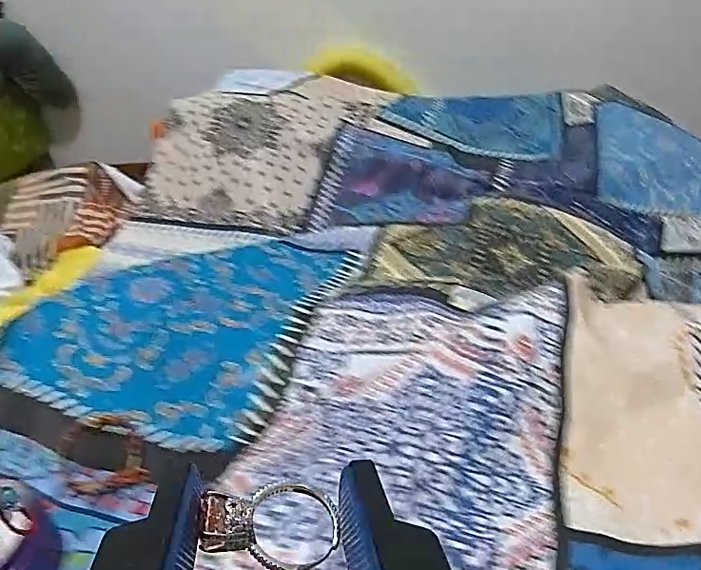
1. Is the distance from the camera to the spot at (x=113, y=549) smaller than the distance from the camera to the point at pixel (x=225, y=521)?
yes
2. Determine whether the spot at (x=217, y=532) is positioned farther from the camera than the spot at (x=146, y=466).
no
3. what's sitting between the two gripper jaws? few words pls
a silver-coloured ring
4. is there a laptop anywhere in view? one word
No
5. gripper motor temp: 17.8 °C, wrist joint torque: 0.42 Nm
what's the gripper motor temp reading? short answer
17.8 °C
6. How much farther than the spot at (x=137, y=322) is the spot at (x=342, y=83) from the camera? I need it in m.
0.495 meters
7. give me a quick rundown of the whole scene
A gripper with two dark jaws is at the bottom of the view with a silver-coloured ring between them. Behind it is a patchwork cloth in blue, cream, white and olive patterned pieces, with a brownish ring-shaped item off to the left. A plain grey wall fills the background, with a yellow curved object and a dark green shape near it.
